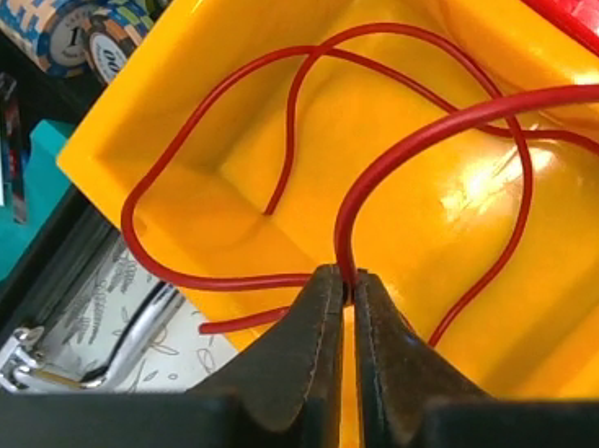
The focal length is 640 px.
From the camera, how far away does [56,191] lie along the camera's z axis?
25.9 cm

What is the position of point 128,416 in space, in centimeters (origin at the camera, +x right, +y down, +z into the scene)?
(-0.9, 1.0, 3.4)

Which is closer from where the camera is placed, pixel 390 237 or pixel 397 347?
pixel 397 347

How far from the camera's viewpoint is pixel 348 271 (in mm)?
134

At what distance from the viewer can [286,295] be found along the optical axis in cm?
19.9

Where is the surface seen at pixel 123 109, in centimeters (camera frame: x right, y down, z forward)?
(-5.1, -3.4, 19.3)

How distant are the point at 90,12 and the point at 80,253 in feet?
0.307

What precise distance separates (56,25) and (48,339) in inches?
5.56

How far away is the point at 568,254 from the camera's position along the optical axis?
21.8 centimetres

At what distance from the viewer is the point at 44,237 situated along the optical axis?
24.8 centimetres

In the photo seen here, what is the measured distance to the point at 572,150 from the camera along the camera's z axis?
0.710 ft

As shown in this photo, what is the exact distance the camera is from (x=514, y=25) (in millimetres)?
152

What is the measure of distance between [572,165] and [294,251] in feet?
0.351

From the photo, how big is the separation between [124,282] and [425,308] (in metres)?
0.132

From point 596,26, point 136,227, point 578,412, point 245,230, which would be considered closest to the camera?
point 578,412

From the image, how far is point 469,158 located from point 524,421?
206mm

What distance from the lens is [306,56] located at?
0.243 meters

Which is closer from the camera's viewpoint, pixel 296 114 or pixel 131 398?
pixel 131 398

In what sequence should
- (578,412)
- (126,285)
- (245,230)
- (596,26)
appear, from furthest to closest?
(126,285), (245,230), (596,26), (578,412)

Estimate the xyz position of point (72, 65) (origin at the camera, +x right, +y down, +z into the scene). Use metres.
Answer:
(-0.091, -0.064, 0.264)

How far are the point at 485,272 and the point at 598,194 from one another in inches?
1.89

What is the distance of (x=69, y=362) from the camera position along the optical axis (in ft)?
0.979

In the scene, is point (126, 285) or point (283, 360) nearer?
point (283, 360)
